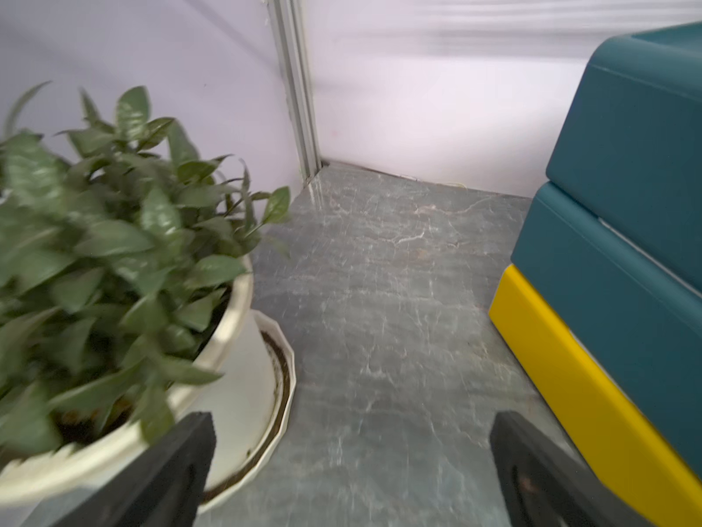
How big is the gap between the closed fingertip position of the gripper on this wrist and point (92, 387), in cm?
8.5

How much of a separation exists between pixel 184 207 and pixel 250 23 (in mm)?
351

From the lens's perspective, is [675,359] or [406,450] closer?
[675,359]

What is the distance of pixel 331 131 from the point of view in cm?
51.7

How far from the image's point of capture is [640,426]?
0.171 metres

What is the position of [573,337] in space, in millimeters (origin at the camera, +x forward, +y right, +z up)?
(209, 155, -48)

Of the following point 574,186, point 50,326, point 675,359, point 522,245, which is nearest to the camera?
point 50,326

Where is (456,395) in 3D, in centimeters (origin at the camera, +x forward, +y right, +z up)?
(26.2, 9.3, -10.8)

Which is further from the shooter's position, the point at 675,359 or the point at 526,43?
the point at 526,43

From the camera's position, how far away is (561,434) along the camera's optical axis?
238 mm

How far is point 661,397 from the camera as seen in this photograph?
156 mm

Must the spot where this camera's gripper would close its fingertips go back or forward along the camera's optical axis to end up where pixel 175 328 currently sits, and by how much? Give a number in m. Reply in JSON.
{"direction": "forward", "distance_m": 0.032}

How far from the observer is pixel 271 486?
22.8 cm

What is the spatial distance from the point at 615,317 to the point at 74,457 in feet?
0.887

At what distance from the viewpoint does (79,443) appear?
122 mm

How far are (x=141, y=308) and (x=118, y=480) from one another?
0.193 feet

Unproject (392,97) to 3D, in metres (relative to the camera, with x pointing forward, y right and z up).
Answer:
(0.444, 0.063, 0.235)

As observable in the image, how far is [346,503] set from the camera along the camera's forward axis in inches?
8.58

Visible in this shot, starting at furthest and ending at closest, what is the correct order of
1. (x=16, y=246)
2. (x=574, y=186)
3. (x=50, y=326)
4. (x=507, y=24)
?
(x=507, y=24) > (x=574, y=186) > (x=50, y=326) > (x=16, y=246)

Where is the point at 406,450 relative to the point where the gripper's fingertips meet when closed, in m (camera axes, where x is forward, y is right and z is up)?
(0.142, 0.045, -0.090)

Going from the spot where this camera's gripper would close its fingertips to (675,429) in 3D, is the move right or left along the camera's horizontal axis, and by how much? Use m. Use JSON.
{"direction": "right", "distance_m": 0.166}

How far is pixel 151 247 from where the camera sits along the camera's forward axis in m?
0.110

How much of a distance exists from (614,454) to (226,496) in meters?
0.269

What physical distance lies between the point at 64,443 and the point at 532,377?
0.309 meters

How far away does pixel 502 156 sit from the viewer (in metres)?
0.437

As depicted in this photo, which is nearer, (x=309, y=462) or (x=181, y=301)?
(x=181, y=301)

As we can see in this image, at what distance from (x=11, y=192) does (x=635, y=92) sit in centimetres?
25.6
